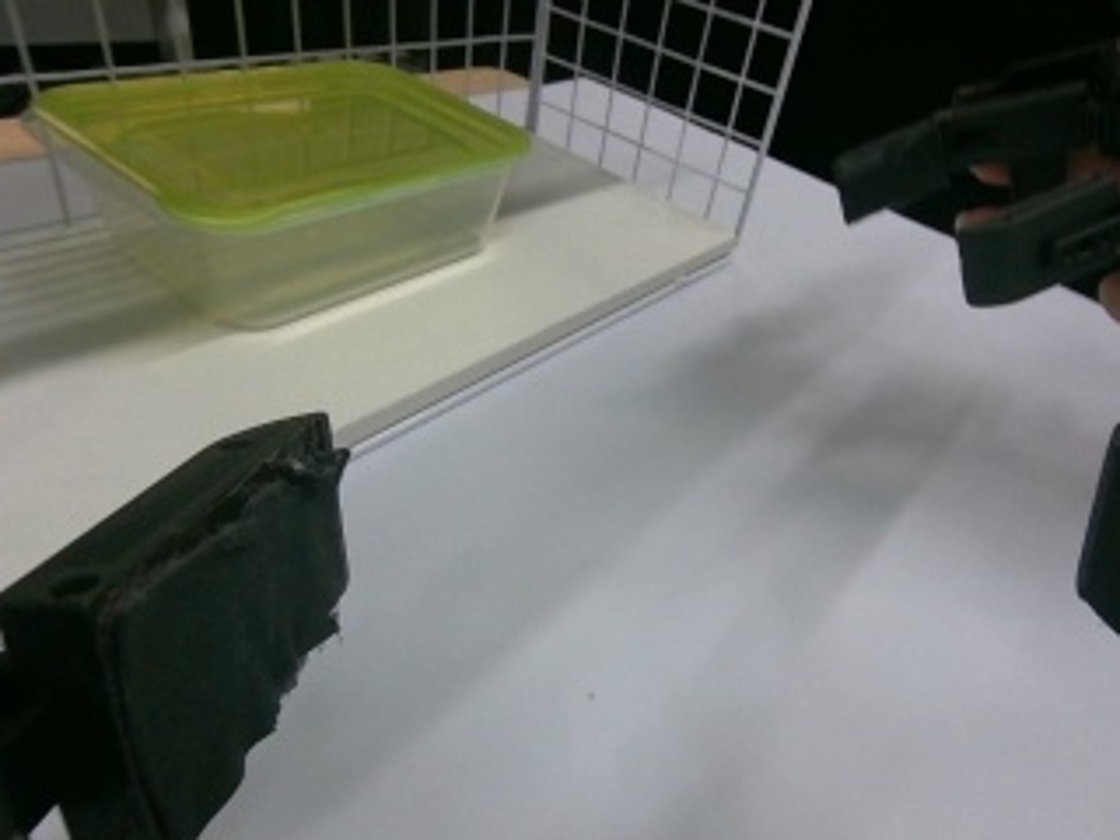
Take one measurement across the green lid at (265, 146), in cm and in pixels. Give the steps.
Actual span ≈ 14.7 cm
Opposite edges: (100, 160), (515, 127)
Span in pixels = √((515 − 100)² + (160 − 127)²) = 416 px
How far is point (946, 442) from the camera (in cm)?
32.5
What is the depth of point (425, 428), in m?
0.265
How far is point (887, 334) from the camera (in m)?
0.391
